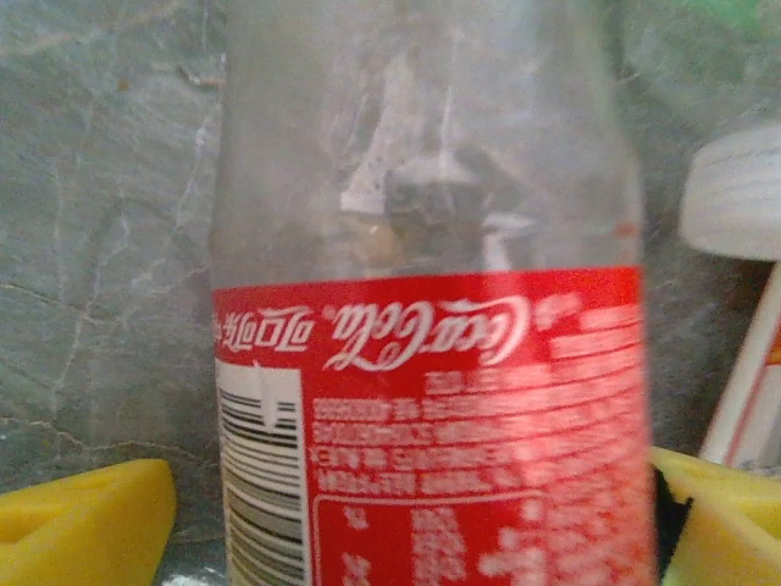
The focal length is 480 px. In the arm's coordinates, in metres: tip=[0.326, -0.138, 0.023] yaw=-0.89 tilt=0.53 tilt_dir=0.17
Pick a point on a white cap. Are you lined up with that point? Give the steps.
White cap: at (731, 197)
Spot straight below the gripper: (390, 471)
Offset right in the image ≈ 0.060 m
Offset up in the image ≈ 0.052 m
Image right, in the arm's axes = (cos(yaw), sin(yaw)) = (cos(-0.89), sin(-0.89)) = (0.629, -0.777)
Image up, in the arm's axes = (-sin(yaw), cos(yaw)) = (0.777, 0.629)
Move = offset right × image right + offset up × image up = 0.060 × (0.629, -0.777) + 0.052 × (0.777, 0.629) = (0.078, -0.014) m
New position = tip + move = (0.326, -0.138) + (0.078, -0.014) = (0.404, -0.152) m
Distance to move = √(0.078² + (-0.014)²) = 0.079 m
Lined up (within 0.02 m)? 0.079 ≥ 0.02, so no
